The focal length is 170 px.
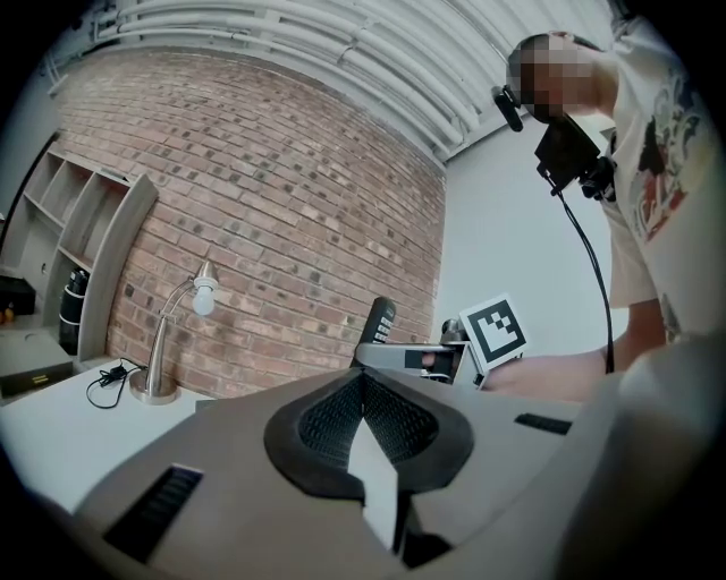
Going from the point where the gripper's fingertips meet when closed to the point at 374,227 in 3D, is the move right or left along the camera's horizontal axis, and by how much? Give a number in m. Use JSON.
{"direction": "right", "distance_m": 0.046}

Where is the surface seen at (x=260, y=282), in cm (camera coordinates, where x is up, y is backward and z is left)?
(2.0, -52.9, 34.9)

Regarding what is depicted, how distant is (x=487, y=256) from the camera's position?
82.1cm

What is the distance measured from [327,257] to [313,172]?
0.398m

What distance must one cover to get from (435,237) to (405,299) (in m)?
0.498

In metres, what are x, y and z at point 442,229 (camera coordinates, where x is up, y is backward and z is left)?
(0.415, -1.100, -0.554)

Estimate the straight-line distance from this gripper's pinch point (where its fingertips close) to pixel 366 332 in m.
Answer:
0.102

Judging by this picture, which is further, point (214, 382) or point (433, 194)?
point (433, 194)

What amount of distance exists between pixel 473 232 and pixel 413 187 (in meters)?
0.477

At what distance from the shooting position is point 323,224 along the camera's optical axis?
2.178ft

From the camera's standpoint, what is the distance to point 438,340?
2.889 ft

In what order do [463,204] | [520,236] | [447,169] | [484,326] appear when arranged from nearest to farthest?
[484,326] < [520,236] < [463,204] < [447,169]

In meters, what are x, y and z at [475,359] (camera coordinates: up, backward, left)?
(-0.068, -0.141, -0.108)

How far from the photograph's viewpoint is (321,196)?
0.669m

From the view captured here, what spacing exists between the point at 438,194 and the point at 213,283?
55.46 inches

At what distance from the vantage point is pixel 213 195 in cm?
45.2

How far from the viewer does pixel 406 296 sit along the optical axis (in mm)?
857

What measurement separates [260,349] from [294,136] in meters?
0.931

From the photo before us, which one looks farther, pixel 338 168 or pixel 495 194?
pixel 495 194

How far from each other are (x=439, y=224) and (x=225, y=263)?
3.963 feet

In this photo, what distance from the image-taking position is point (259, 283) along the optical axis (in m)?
0.527

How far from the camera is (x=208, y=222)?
445 mm

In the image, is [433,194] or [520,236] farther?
[433,194]

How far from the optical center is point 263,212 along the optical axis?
0.547 m

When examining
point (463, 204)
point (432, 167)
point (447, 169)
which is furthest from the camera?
point (447, 169)

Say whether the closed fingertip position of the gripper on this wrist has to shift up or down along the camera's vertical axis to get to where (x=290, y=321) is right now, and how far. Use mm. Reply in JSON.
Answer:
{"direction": "down", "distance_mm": 62}

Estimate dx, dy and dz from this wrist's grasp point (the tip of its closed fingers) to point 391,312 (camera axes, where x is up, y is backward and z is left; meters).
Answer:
(0.020, -0.128, -0.032)
